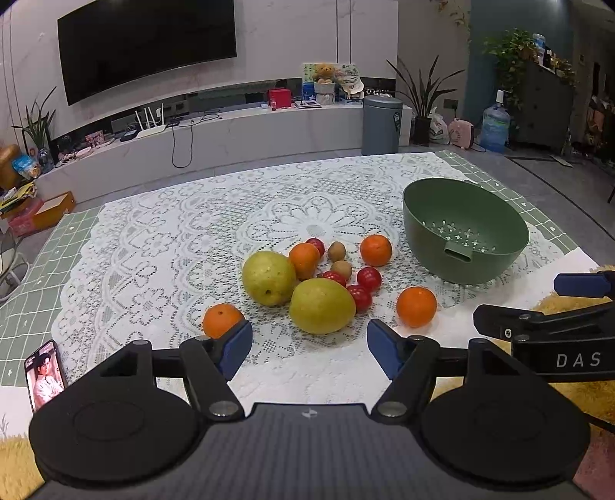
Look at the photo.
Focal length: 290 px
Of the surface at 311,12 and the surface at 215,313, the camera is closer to the surface at 215,313.
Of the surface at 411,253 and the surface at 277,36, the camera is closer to the surface at 411,253.
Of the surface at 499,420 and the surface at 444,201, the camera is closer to the surface at 499,420.
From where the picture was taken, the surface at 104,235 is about 0.471 metres away.
